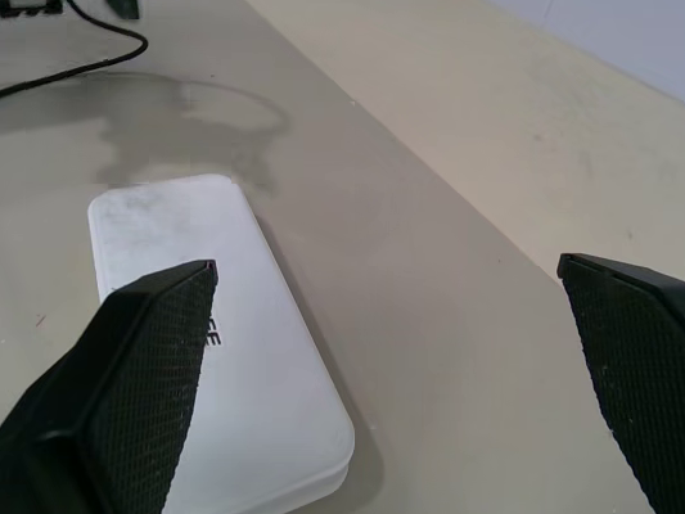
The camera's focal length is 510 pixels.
[request] Determine whether the surface at (618, 309) or the surface at (509, 136) is closer to the camera.
[reply] the surface at (618, 309)
[request] Determine whether the surface at (3, 298) or the surface at (417, 194) is closer to the camera.
[reply] the surface at (3, 298)
[request] Determine whether the surface at (287, 103) or the surface at (684, 99) is closer to the camera.
[reply] the surface at (287, 103)
[request] Tell me the distance between the camera and the surface at (122, 242). [inches]
[reply] about 10.3 inches
[request] Find the real distance, not the image one, between the surface at (618, 309) and the surface at (509, 136). [inches]
[reply] about 16.2 inches
